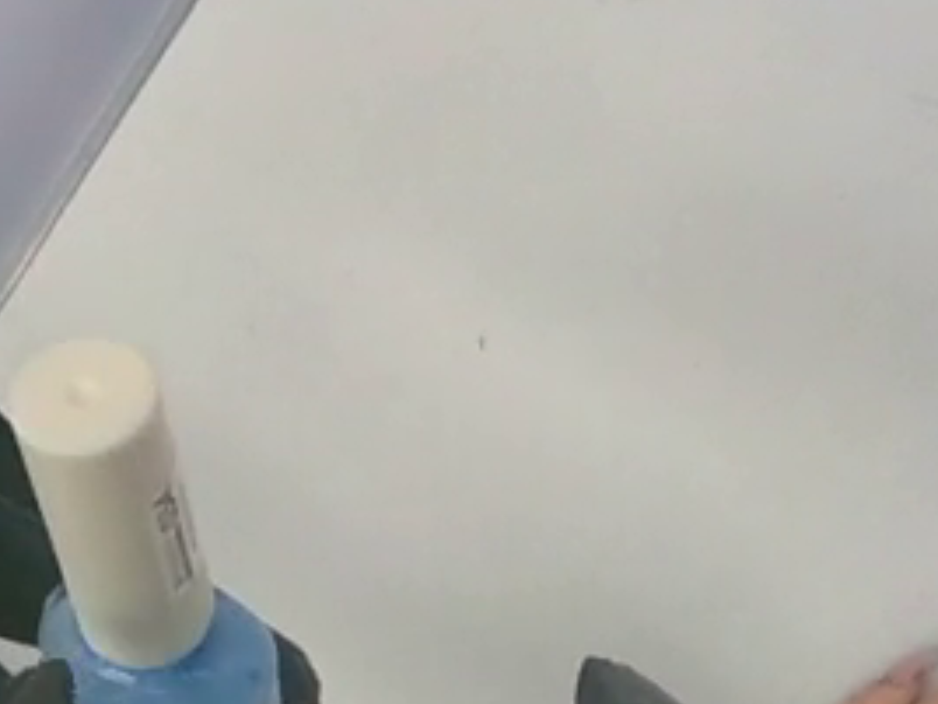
### If a crop mistakenly cut the white cap at <89, 415> out of the photo, which half was kept, left or right?
right

### Suppose the small blue bottle at <173, 660> gets bumped rightward in the photo. Does that move it toward the centre?
yes

### Treated as a south-up map, would the white cap at <89, 415> lie to the north of the small blue bottle at <173, 660>?
no

### Suppose the left side of the image were blacked out. Would the white cap at <89, 415> be hidden?
yes

